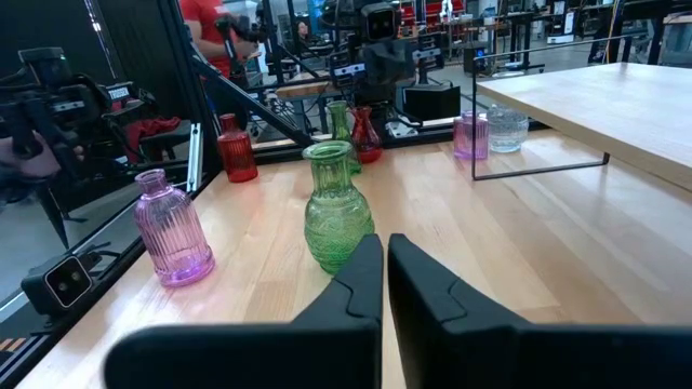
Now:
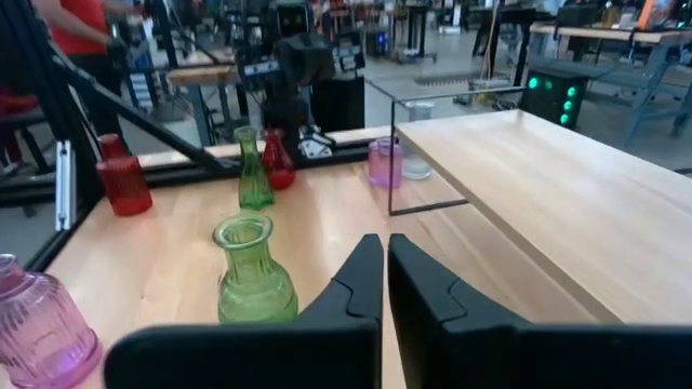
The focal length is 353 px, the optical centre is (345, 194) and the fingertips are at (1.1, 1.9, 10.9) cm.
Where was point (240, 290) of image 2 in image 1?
[323, 204]
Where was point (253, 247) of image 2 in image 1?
[335, 160]
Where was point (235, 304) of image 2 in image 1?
[317, 217]
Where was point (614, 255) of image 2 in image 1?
out of view
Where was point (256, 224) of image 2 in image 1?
[338, 146]
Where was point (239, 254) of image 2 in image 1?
[323, 168]
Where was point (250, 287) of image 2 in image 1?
[331, 202]
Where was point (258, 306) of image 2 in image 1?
[338, 219]
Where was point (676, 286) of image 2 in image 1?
out of view
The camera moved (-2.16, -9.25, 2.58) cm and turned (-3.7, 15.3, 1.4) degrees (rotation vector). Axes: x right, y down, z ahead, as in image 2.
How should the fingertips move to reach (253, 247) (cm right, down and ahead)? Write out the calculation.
Same point in image 1: (335, 160)
Lens distortion: small
With the camera's turn undone = (335, 160) rotated by (3.7, -15.3, -1.4) degrees = (236, 136)
Parallax in y = 136 − 247 = -111 px
Pixels from centre = 136 − 194 = -58 px
Depth = (focal length × move down − pixels from centre × move ahead) / parallax = (353 × (-9.25) − (-58) × 2.58) / (-111) = (-3265.25 − (-149.64)) / (-111) = -3115.61 / (-111) = 28.1 cm
Right of the camera = (x − centre x) × depth / focal length = (253 − 345) × 28.1 / 353 = -7.3 cm
Down from the camera = (y − centre y) × depth / focal length = (247 − 194) × 28.1 / 353 = 4.2 cm
From the fingertips = (right, down, depth) − fingertips = (-7.3, 4.2, 28.1) − (1.1, 1.9, 10.9) = (-8.4, 2.3, 17.2) cm
Would closing now pinch that exact spot? no
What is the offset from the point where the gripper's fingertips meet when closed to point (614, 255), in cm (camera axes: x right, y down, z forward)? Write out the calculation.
Same point in image 1: out of view, so can't triangulate
Depth ≈ 23.2 cm
Right of the camera ≈ 18.0 cm
Down from the camera ≈ 4.1 cm
From the fingertips = (right, down, depth) − fingertips = (18.0, 4.1, 23.2) − (1.1, 1.9, 10.9) = (16.9, 2.2, 12.3) cm
Would closing now pinch that exact spot? no
